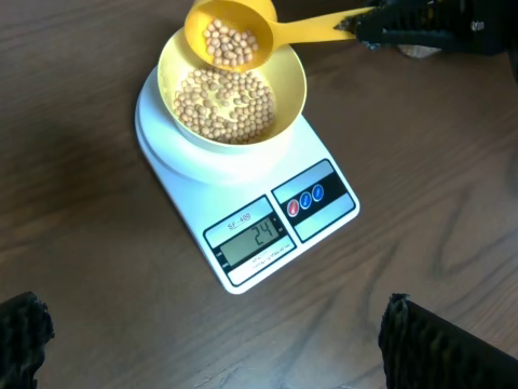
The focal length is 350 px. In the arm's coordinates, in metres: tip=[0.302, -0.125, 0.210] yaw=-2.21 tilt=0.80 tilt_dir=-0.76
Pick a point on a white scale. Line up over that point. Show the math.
White scale: pixel (262, 203)
Where the gripper would land: (187, 316)
Error right in the picture ≈ 0.062 m
Error up in the picture ≈ 0.096 m
Picture right, in the arm's axes = (cos(yaw), sin(yaw)) = (cos(-2.21), sin(-2.21)) = (-0.597, -0.803)
Picture up, in the arm's axes = (-sin(yaw), cos(yaw)) = (0.803, -0.597)
Move = error right × picture right + error up × picture up = 0.062 × (-0.597, -0.803) + 0.096 × (0.803, -0.597) = (0.040, -0.107) m
Goal = tip + move = (0.302, -0.125) + (0.040, -0.107) = (0.342, -0.232) m
Distance to move = √(0.040² + (-0.107)²) = 0.114 m
Already lined up (within 0.02 m)? 0.114 ≥ 0.02, so no
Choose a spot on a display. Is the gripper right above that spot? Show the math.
Display: pixel (260, 233)
Where the gripper would land: (187, 316)
Error right in the picture ≈ 0.061 m
Error up in the picture ≈ 0.070 m
Picture right, in the arm's axes = (cos(yaw), sin(yaw)) = (cos(-2.21), sin(-2.21)) = (-0.597, -0.803)
Picture up, in the arm's axes = (-sin(yaw), cos(yaw)) = (0.803, -0.597)
Move = error right × picture right + error up × picture up = 0.061 × (-0.597, -0.803) + 0.070 × (0.803, -0.597) = (0.020, -0.091) m
Goal = tip + move = (0.302, -0.125) + (0.020, -0.091) = (0.322, -0.216) m
Distance to move = √(0.020² + (-0.091)²) = 0.093 m
Lined up (within 0.02 m)? 0.093 ≥ 0.02, so no
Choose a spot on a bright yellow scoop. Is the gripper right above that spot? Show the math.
Bright yellow scoop: pixel (276, 31)
Where the gripper would land: (187, 316)
Error right in the picture ≈ 0.047 m
Error up in the picture ≈ 0.177 m
Picture right, in the arm's axes = (cos(yaw), sin(yaw)) = (cos(-2.21), sin(-2.21)) = (-0.597, -0.803)
Picture up, in the arm's axes = (-sin(yaw), cos(yaw)) = (0.803, -0.597)
Move = error right × picture right + error up × picture up = 0.047 × (-0.597, -0.803) + 0.177 × (0.803, -0.597) = (0.114, -0.143) m
Goal = tip + move = (0.302, -0.125) + (0.114, -0.143) = (0.416, -0.268) m
Distance to move = √(0.114² + (-0.143)²) = 0.183 m
Lined up (within 0.02 m)? 0.183 ≥ 0.02, so no
